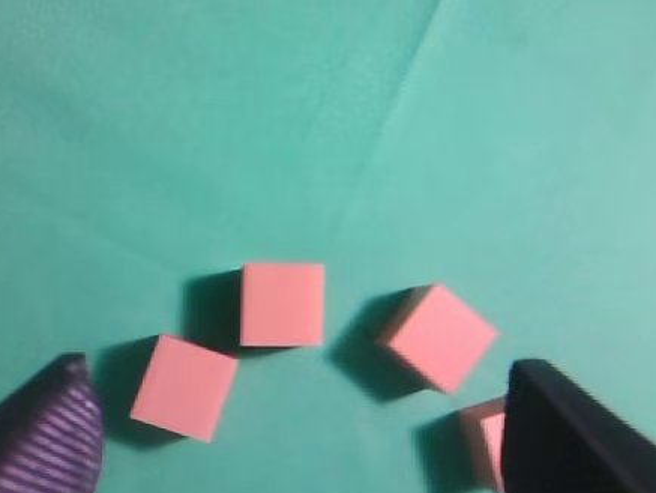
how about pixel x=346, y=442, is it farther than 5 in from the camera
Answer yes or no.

Yes

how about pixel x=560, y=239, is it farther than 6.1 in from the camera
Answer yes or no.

Yes

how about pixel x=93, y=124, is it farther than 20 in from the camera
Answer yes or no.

No

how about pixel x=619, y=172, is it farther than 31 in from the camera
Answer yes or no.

No

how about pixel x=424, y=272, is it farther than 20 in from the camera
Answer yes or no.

No

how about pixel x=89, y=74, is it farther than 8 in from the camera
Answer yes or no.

Yes

